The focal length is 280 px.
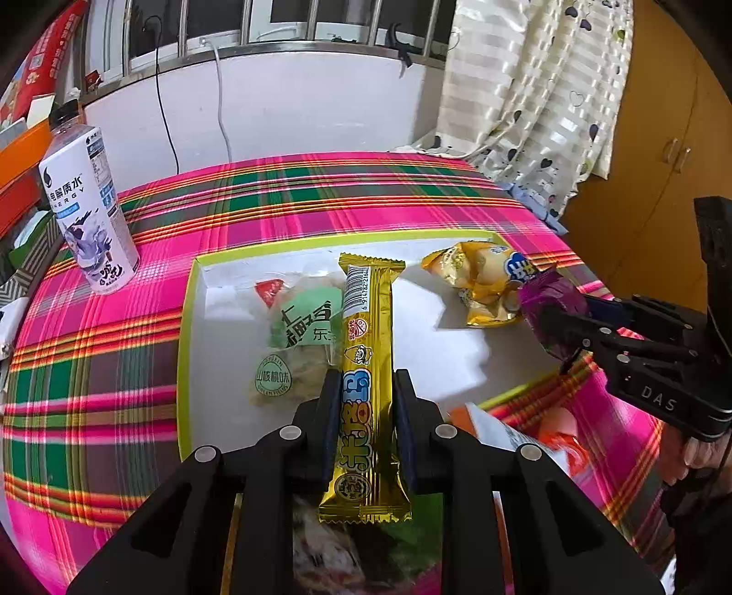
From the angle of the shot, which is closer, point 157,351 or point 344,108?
point 157,351

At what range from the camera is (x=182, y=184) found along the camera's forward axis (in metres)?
0.333

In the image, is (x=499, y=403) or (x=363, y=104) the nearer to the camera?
(x=499, y=403)

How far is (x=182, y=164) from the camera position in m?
0.492

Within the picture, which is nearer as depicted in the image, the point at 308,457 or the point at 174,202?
the point at 308,457

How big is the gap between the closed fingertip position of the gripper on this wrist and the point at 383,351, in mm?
22

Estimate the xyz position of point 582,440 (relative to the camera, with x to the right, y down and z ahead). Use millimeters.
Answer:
(176, 107, 156)

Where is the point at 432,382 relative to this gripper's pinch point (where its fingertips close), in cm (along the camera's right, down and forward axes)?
(4.6, 1.5, 4.8)

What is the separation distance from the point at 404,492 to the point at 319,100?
685mm

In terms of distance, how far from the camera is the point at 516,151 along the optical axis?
0.643 meters

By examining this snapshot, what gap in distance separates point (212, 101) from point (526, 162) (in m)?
0.884

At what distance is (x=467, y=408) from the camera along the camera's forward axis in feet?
0.351

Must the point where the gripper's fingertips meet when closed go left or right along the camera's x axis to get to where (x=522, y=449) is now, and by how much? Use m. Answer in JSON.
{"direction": "right", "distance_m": 0.046}

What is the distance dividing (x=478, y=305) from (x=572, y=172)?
895mm

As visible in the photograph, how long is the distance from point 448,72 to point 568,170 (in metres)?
0.559

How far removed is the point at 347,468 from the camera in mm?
90

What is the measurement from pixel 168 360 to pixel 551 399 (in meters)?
0.291

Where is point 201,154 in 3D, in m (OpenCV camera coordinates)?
(-0.373, -0.352, 0.497)

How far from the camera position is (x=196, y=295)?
0.174 meters

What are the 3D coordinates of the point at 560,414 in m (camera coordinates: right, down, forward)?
(0.133, 0.073, 0.146)

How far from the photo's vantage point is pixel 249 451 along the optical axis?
0.072 metres

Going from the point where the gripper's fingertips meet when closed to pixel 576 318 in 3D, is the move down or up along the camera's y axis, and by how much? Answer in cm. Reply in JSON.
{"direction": "up", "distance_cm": 2.8}

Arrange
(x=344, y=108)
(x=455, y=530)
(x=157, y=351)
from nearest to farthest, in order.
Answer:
(x=455, y=530) → (x=157, y=351) → (x=344, y=108)

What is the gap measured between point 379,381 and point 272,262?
0.464 feet

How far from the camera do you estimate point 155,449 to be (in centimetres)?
12.2

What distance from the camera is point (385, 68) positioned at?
1.557 feet

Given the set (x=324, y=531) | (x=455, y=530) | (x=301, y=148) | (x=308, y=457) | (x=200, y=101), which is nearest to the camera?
(x=455, y=530)
